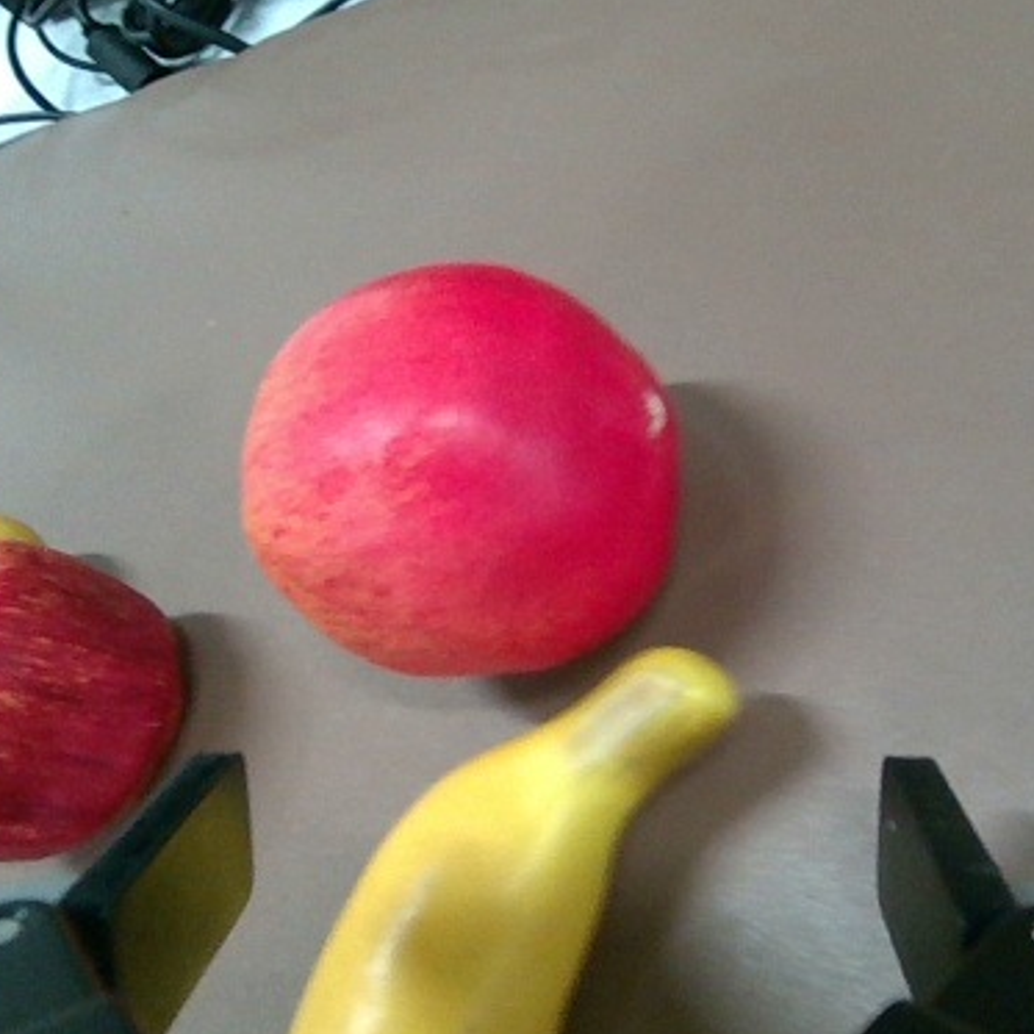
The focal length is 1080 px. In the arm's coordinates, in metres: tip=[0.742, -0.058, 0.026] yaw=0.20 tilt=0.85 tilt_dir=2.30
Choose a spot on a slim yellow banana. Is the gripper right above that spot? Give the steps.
Slim yellow banana: pixel (447, 968)
Where the gripper would land: (565, 839)
Gap right in the image ≈ -0.014 m
Gap up in the image ≈ -0.018 m
Image right, in the arm's axes = (cos(yaw), sin(yaw)) = (cos(0.20), sin(0.20)) = (0.980, 0.199)
Image up, in the arm's axes = (-sin(yaw), cos(yaw)) = (-0.199, 0.980)
Move = gap right · image right + gap up · image up = -0.014 · (0.980, 0.199) + (-0.018) · (-0.199, 0.980) = (-0.010, -0.020) m
Target = tip + move = (0.742, -0.058) + (-0.010, -0.020) = (0.732, -0.078) m
Distance to move = √((-0.010)² + (-0.020)²) = 0.022 m
Lined up (within 0.02 m)? 0.022 ≥ 0.02, so no
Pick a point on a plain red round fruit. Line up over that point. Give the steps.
Plain red round fruit: pixel (461, 450)
Where the gripper would land: (565, 839)
Gap right in the image ≈ 0.006 m, after correcting for the viewing angle (in raw pixels, the point is left of the landing spot)
Gap up in the image ≈ 0.049 m
Image right, in the arm's axes = (cos(yaw), sin(yaw)) = (cos(0.20), sin(0.20)) = (0.980, 0.199)
Image up, in the arm's axes = (-sin(yaw), cos(yaw)) = (-0.199, 0.980)
Move = gap right · image right + gap up · image up = 0.006 · (0.980, 0.199) + 0.049 · (-0.199, 0.980) = (-0.004, 0.049) m
Target = tip + move = (0.742, -0.058) + (-0.004, 0.049) = (0.738, -0.009) m
Distance to move = √((-0.004)² + 0.049²) = 0.049 m
Lined up before moving (within 0.02 m)? 0.049 ≥ 0.02, so no
